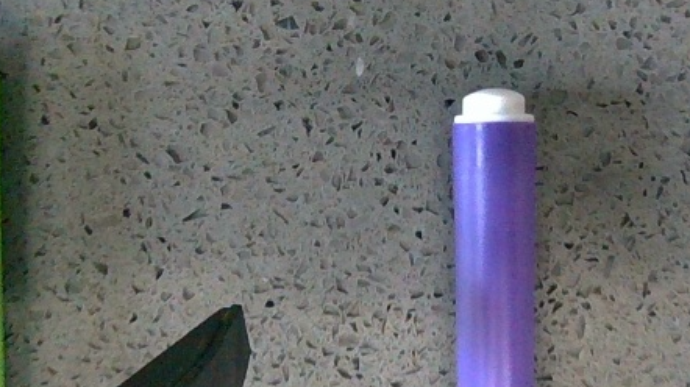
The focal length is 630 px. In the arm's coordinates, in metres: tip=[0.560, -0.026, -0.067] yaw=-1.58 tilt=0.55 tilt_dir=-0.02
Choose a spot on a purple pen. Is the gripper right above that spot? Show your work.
Purple pen: at (494, 130)
Going straight down, the gripper lands at: (481, 315)
Gap right in the image ≈ 0.002 m
Gap up in the image ≈ 0.035 m
Image right, in the arm's axes = (cos(yaw), sin(yaw)) = (cos(-1.58), sin(-1.58)) = (-0.009, -1.000)
Image up, in the arm's axes = (-sin(yaw), cos(yaw)) = (1.000, -0.009)
Move = gap right * image right + gap up * image up = 0.002 * (-0.009, -1.000) + 0.035 * (1.000, -0.009) = (0.035, -0.002) m
Goal = tip + move = (0.560, -0.026) + (0.035, -0.002) = (0.595, -0.028) m
Distance to move = sqrt(0.035^2 + (-0.002)^2) = 0.035 m
Lined up (within 0.02 m)? 0.035 >= 0.02, so no
